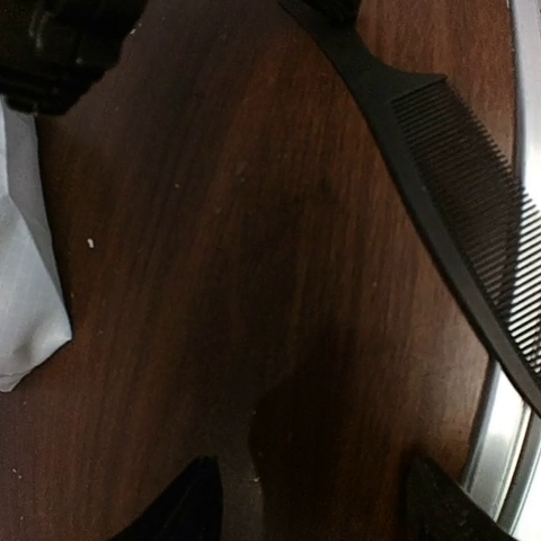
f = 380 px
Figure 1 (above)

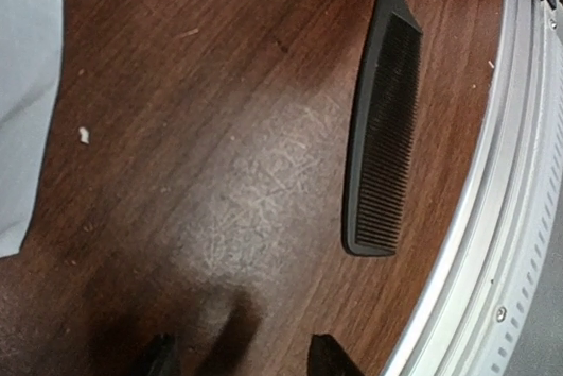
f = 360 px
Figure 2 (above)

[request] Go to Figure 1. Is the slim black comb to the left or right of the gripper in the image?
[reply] Right.
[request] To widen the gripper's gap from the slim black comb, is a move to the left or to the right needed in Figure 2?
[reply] Left.
